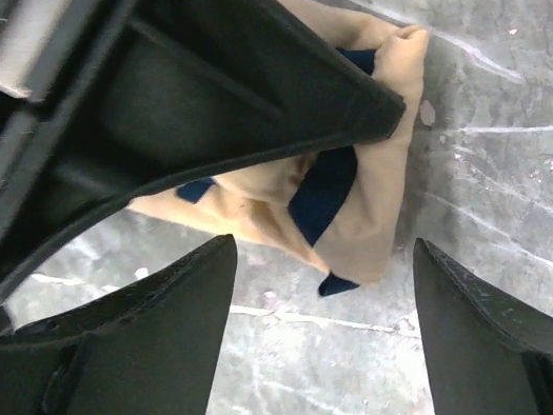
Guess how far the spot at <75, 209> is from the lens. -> 122 millimeters.
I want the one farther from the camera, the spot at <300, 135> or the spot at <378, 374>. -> The spot at <378, 374>.
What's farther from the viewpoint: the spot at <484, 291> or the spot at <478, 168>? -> The spot at <478, 168>.
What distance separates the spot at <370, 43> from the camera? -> 150 millimeters.
